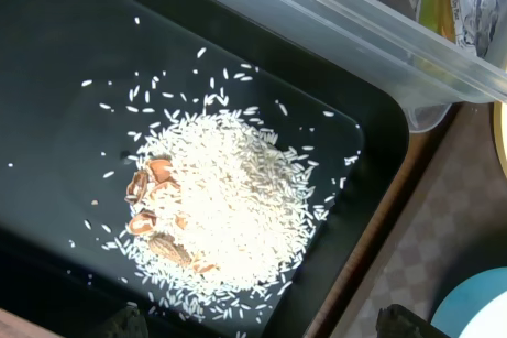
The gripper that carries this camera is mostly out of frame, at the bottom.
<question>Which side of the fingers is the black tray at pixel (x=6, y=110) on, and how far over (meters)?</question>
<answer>Left 0.149m</answer>
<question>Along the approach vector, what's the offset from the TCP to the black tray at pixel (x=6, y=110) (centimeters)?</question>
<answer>13.9cm</answer>
